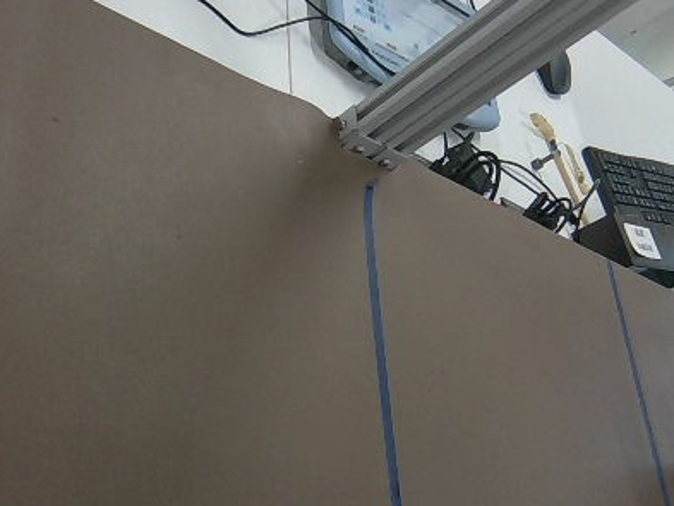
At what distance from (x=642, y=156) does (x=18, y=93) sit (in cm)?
125.5

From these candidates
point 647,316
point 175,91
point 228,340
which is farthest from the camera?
point 647,316

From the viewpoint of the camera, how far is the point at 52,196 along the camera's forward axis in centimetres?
47.7

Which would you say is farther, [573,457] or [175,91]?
[573,457]

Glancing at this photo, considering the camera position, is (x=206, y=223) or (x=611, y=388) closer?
(x=206, y=223)

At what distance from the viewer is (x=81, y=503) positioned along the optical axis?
1.349ft

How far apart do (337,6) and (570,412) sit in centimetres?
51.9

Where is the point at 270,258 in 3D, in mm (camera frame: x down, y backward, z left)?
(4, -580, 49)

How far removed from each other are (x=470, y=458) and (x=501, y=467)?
0.039 meters

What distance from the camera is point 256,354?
0.534 m

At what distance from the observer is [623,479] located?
78.3 cm

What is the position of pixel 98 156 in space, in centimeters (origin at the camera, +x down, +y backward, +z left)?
(-6.3, -51.3, 15.5)

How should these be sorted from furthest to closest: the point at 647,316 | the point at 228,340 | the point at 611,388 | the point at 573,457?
the point at 647,316, the point at 611,388, the point at 573,457, the point at 228,340

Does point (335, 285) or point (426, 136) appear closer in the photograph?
point (335, 285)

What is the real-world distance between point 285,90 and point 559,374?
0.405 metres

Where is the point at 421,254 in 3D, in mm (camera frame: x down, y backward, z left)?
(2, -710, -74)

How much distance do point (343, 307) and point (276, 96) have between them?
0.187 meters

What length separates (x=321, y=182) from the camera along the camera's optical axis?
65.8 centimetres

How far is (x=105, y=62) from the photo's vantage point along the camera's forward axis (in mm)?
551

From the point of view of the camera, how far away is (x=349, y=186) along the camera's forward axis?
26.74 inches

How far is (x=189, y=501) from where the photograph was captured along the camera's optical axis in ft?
1.490

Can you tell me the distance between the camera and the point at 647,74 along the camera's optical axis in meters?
1.702

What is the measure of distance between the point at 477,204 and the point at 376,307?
22.4 centimetres
